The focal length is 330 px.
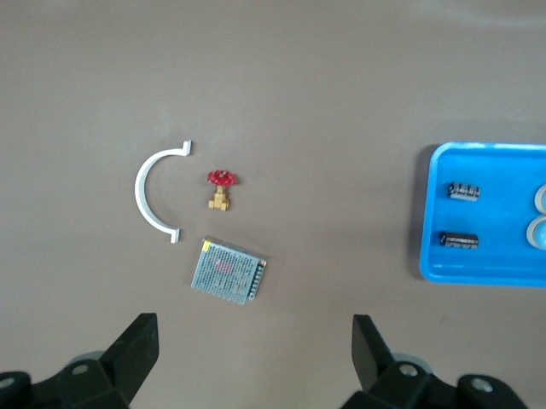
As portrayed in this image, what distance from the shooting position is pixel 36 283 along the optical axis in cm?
70.1

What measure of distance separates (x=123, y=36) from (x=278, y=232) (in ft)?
1.561

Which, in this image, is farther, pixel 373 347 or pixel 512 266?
pixel 512 266

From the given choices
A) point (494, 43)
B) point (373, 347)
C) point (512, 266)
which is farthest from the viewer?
point (512, 266)

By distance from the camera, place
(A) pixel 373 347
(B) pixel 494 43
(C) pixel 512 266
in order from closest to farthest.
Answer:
(A) pixel 373 347 → (B) pixel 494 43 → (C) pixel 512 266

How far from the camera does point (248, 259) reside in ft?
2.080

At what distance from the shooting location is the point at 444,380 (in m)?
0.689

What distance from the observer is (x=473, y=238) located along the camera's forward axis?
61.3 cm

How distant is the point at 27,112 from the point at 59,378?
2.405ft

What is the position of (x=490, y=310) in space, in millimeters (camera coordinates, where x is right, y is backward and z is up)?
(433, -662, -207)

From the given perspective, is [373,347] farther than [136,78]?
No

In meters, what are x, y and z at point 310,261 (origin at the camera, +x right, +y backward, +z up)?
(0.071, -0.664, -0.106)

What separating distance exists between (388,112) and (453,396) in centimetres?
58.8

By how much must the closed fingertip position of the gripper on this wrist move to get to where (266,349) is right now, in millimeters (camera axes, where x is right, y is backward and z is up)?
(-9, -534, -238)

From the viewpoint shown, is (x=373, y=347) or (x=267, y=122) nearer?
(x=373, y=347)

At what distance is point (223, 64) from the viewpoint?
0.616m

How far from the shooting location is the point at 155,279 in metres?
0.687

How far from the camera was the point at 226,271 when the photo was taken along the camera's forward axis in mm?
646

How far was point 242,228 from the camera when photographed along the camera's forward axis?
2.170 feet

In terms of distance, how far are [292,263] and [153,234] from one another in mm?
287

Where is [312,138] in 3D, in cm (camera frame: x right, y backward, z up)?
(7.0, -62.8, 13.2)

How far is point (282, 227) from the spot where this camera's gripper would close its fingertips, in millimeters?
494

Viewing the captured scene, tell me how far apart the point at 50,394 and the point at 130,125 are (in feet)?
2.044

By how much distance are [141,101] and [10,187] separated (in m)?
0.330

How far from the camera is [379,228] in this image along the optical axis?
25.50 inches

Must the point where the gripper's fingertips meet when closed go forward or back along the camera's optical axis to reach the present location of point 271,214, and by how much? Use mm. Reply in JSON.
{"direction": "forward", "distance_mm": 490}

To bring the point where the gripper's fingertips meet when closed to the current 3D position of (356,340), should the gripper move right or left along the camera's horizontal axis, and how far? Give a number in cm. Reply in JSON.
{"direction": "right", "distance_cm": 4.5}
